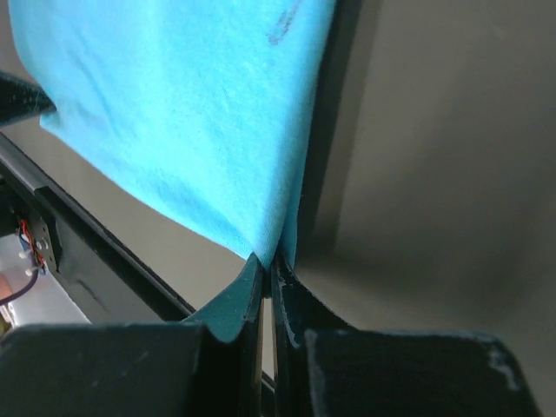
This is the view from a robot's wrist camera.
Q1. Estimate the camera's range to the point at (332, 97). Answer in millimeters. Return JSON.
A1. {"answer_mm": 110}

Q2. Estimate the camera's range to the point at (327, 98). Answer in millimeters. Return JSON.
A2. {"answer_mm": 111}

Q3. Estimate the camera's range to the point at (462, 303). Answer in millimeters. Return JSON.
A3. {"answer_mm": 105}

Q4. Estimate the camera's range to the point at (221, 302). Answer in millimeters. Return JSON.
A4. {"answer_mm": 89}

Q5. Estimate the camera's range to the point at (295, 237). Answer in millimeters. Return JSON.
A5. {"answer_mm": 136}

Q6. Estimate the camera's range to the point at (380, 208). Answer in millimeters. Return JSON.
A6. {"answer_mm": 112}

